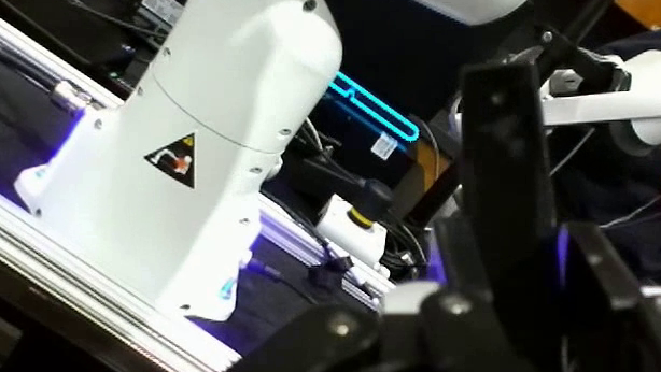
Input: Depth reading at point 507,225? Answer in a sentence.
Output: From the lens, point 507,225 is about 6.8 inches away.
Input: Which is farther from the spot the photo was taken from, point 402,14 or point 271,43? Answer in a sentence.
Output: When point 402,14 and point 271,43 are compared by camera distance, the farther is point 402,14.
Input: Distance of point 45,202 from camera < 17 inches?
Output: no
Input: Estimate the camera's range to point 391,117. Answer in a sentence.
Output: From the viewpoint of this photo, point 391,117 is 42.9 inches away.
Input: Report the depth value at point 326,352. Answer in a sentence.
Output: Point 326,352 sits 4.4 inches from the camera.
